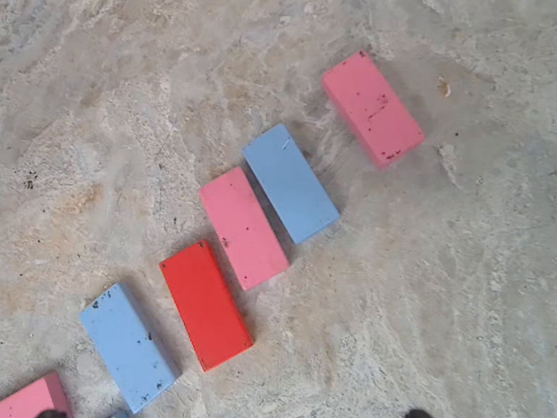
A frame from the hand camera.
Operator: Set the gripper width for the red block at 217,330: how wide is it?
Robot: 0.029 meters
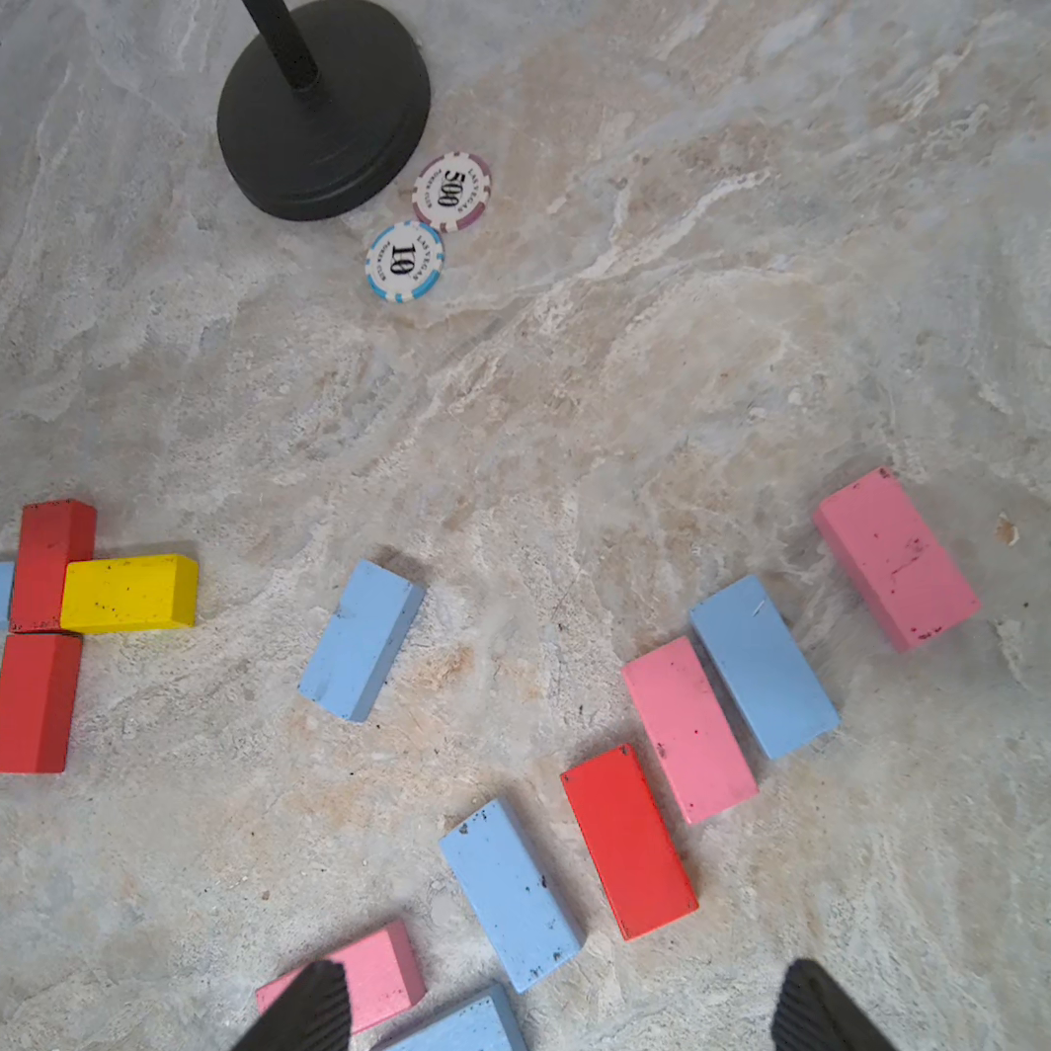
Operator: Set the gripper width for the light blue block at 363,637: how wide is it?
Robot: 0.032 meters
